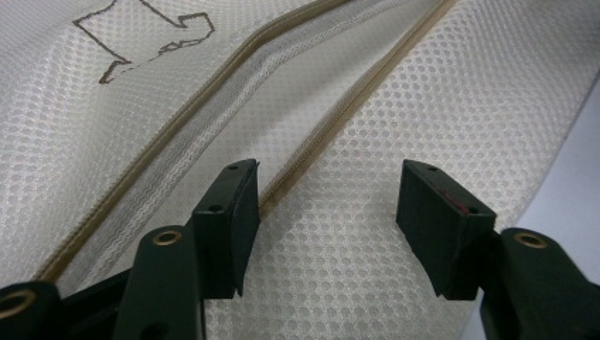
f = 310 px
1. Give me the depth of the spot at pixel (433, 167). Measure in centimetres.
8.6
2. If you stretched a string from the spot at pixel (445, 240) straight to the spot at pixel (12, 196), how long would it be? Measure in centimetres.
13.7
3. Checking: how far is the spot at pixel (12, 196) from my camera right now? Measure in centimetres.
10.5
4. Camera-wise, the spot at pixel (330, 58) or the spot at pixel (238, 251), which is closer?
spot at pixel (238, 251)
5. Find the real distance, not the image one, between the spot at pixel (330, 58) and the spot at pixel (389, 129). Measure in centimetres.
4.9
